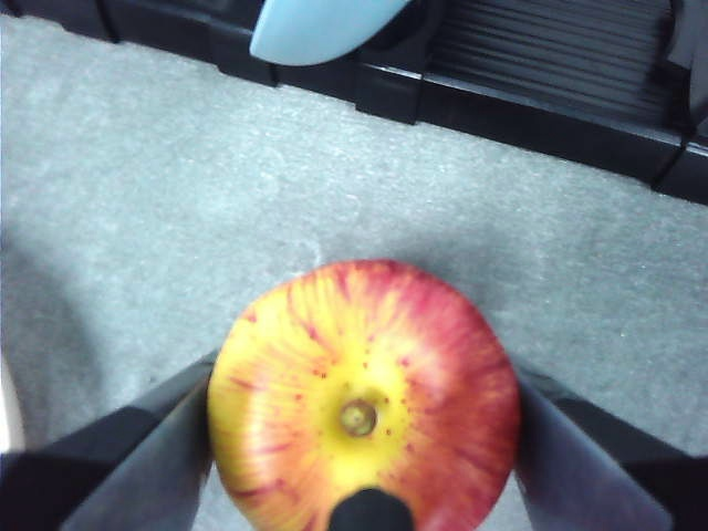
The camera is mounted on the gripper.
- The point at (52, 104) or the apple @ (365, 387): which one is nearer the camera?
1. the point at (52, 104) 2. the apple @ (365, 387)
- 2. the apple @ (365, 387)
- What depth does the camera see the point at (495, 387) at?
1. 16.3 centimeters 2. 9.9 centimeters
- 2. 9.9 centimeters
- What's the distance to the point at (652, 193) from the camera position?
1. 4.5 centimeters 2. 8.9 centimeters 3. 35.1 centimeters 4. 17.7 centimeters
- 4. 17.7 centimeters
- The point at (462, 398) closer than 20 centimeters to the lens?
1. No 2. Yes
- 2. Yes
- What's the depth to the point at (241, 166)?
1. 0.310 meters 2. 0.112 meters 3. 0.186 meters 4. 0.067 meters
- 3. 0.186 meters
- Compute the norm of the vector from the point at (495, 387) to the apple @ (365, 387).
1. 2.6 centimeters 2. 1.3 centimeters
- 1. 2.6 centimeters
